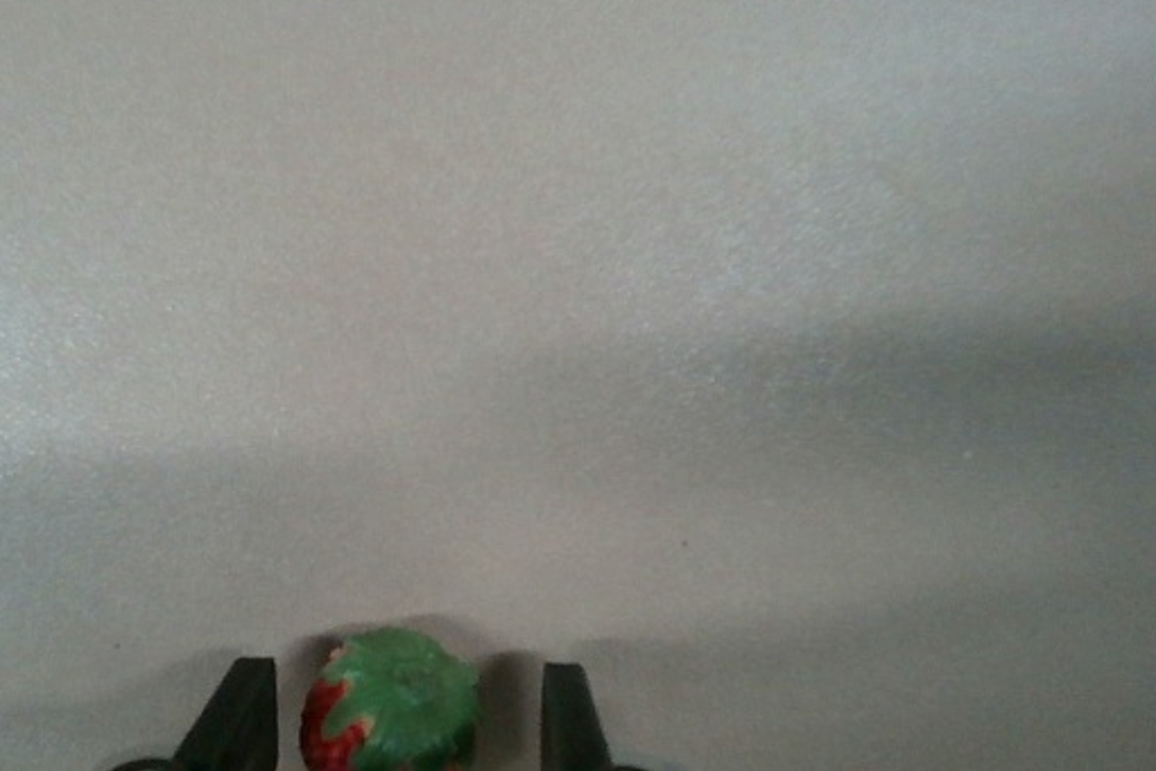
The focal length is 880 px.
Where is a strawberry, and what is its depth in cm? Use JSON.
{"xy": [390, 724], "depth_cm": 13.7}
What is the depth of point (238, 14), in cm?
16.0
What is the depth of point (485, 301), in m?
0.162
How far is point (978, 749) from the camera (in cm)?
16.3
